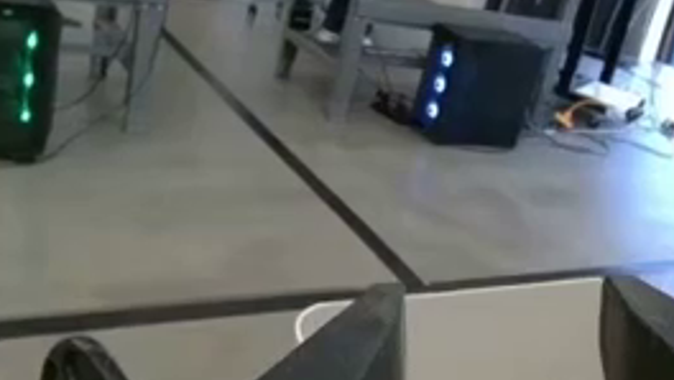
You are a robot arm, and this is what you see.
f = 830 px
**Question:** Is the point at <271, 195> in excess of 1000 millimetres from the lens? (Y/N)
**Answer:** Y

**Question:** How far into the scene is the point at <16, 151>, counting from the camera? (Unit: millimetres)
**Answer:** 2497 millimetres from the camera.

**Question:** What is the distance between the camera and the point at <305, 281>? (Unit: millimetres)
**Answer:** I'd say 2155 millimetres.

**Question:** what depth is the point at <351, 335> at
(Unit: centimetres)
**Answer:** I'd say 8.8 centimetres.

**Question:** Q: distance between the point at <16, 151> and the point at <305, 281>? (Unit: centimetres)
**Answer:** That's roughly 97.2 centimetres.

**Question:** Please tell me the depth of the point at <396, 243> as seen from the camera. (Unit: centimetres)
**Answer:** It's 243.0 centimetres away.

